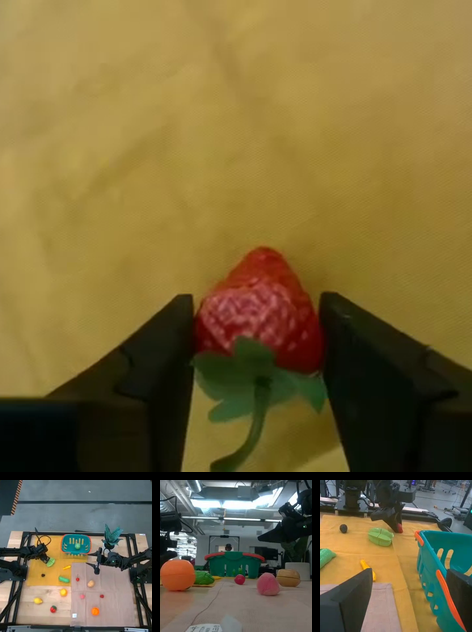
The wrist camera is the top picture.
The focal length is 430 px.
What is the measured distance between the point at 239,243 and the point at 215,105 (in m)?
0.041

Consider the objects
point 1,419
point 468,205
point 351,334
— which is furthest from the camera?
point 468,205

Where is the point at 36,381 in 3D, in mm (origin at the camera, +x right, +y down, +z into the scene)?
(-59, 43, 121)

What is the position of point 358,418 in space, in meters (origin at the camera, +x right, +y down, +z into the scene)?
(0.021, 0.031, 0.073)

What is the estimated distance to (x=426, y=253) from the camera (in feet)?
0.376

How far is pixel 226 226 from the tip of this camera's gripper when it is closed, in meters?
0.026

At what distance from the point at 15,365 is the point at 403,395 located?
0.359 feet

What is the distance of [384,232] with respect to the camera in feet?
0.381

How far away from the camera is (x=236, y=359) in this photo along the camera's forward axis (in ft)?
0.288

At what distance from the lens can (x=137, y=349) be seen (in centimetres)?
7.2

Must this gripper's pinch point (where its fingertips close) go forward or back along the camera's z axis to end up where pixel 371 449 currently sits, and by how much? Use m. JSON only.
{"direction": "back", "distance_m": 0.042}

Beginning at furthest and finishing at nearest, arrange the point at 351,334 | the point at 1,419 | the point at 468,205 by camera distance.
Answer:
the point at 468,205 > the point at 351,334 > the point at 1,419

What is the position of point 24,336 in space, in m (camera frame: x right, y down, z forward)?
(-0.064, 0.030, 0.123)

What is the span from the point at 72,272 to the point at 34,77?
63 mm

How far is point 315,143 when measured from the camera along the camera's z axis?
120mm

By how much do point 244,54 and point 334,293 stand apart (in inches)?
2.89

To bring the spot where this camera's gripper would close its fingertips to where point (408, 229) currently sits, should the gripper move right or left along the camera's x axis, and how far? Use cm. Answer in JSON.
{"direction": "right", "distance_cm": 4.3}

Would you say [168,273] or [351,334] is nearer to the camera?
[351,334]

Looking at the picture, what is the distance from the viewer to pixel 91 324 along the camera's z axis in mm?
121

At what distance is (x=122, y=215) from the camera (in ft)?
0.405

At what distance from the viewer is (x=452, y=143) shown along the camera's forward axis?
0.117 meters

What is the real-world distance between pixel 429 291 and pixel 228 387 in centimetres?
5.9

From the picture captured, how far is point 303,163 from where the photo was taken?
0.394 ft

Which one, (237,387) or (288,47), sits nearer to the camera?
(237,387)

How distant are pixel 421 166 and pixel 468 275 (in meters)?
0.031

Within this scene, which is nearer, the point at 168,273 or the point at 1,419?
the point at 1,419

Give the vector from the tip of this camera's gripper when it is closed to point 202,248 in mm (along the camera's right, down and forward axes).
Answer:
(-12, -17, 10)
